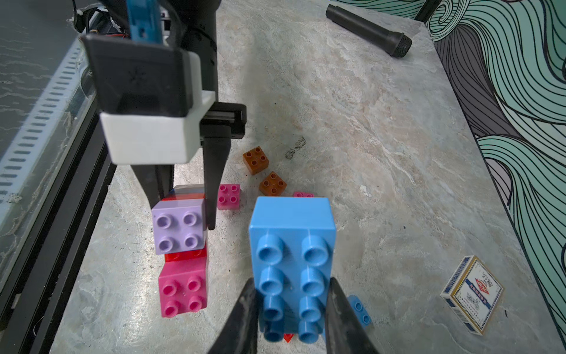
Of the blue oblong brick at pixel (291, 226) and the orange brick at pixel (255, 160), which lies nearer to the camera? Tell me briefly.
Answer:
The blue oblong brick is nearer the lens.
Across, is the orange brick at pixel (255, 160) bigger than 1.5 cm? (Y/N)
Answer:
Y
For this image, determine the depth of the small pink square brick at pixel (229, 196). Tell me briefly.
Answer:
About 28.9 cm.
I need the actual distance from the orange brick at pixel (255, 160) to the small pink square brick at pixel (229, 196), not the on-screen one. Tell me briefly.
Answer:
Close to 6.8 cm.
